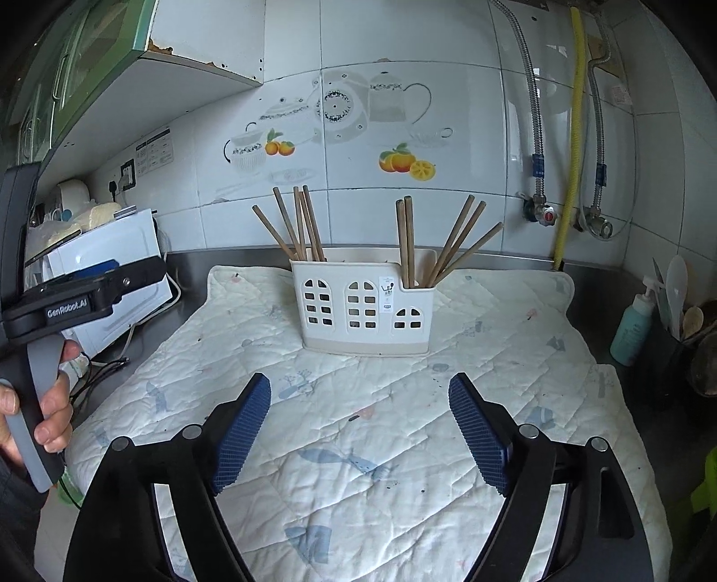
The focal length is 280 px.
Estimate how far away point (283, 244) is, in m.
0.347
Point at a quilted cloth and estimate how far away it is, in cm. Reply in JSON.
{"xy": [359, 481], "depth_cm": 22.5}
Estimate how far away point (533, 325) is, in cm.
43.7
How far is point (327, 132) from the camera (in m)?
0.436
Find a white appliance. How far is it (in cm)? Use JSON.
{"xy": [128, 239], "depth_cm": 44.6}
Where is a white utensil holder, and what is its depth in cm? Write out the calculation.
Location: (357, 308)
Endpoints: (297, 301), (432, 301)
Span in the image = 432 − 297 = 135 px
Physical span ≈ 18.8 cm
Distance from the camera = focal length × physical span ÷ span in the image = 280 × 18.8 ÷ 135 = 39.0 cm
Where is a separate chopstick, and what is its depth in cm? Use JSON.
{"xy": [285, 247], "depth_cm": 35.0}
